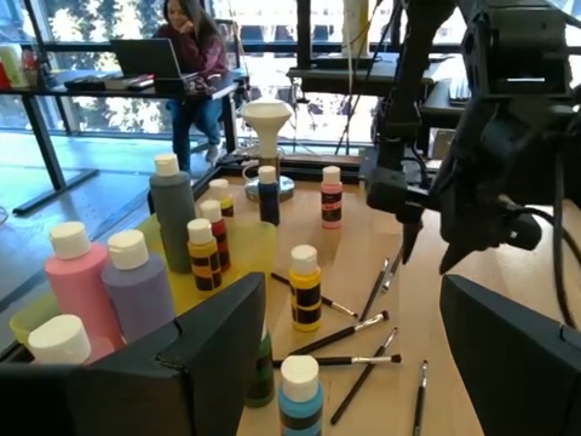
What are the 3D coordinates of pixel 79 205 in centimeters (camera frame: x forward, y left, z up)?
(269.7, 140.5, 8.4)

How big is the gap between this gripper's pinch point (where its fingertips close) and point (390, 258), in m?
0.480

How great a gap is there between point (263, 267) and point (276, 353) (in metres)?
0.117

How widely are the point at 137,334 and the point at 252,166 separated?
556mm

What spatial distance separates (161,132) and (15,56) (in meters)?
1.494

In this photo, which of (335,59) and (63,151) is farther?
(63,151)

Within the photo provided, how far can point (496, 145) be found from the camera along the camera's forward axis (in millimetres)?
310

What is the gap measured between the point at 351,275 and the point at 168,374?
1.624ft

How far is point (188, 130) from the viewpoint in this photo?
8.790ft

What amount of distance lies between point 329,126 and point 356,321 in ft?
10.058

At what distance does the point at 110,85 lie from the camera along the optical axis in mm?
2087

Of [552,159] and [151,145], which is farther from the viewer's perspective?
[151,145]

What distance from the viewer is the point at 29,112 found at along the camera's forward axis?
8.401 ft

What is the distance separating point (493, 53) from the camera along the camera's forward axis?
12.42 inches

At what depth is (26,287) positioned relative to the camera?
6.348 ft

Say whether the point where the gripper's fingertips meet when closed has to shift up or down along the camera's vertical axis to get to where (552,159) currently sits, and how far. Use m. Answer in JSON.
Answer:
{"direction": "up", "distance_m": 0.065}

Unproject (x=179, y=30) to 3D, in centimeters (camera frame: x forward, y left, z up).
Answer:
(243.3, 67.1, 114.0)

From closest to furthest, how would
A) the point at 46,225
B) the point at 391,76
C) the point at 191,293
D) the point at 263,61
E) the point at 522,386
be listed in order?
the point at 522,386
the point at 191,293
the point at 391,76
the point at 46,225
the point at 263,61

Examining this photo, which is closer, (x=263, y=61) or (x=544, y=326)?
(x=544, y=326)

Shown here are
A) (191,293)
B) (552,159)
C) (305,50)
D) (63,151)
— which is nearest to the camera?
(552,159)

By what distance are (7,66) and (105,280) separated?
2.428 metres

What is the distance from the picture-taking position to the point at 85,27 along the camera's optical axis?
3428 mm

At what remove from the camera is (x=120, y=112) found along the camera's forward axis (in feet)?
11.815

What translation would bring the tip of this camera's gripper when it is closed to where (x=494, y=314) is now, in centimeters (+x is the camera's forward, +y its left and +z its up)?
(-3.2, -2.4, 0.1)

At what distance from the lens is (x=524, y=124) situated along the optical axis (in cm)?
29.2

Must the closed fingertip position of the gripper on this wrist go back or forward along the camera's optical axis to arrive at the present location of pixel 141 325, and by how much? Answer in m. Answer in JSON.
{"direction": "forward", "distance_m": 0.225}

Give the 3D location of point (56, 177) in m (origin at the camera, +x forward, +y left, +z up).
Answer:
(2.860, 1.648, 0.285)
